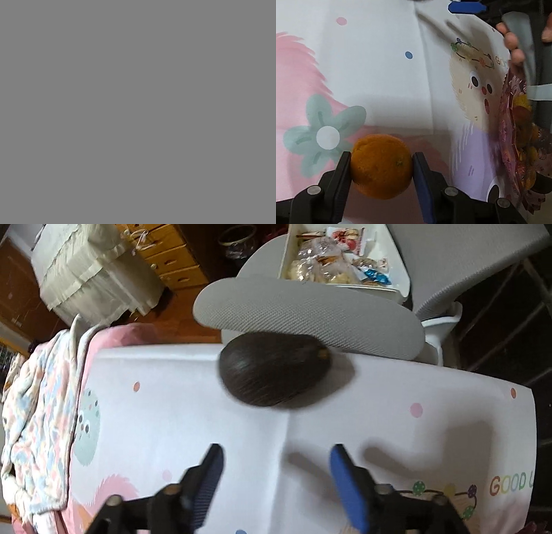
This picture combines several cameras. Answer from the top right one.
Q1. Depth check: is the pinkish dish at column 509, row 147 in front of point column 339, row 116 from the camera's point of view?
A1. no

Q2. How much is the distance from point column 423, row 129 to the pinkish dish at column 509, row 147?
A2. 11.5 centimetres

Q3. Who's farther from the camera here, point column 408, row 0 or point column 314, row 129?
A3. point column 408, row 0

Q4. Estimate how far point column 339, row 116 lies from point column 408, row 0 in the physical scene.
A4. 21.1 centimetres

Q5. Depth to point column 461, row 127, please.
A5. 24.0 centimetres

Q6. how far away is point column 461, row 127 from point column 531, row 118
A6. 13.4 centimetres

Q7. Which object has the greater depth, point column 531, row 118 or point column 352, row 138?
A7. point column 531, row 118

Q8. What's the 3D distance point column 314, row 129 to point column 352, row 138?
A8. 3.6 centimetres

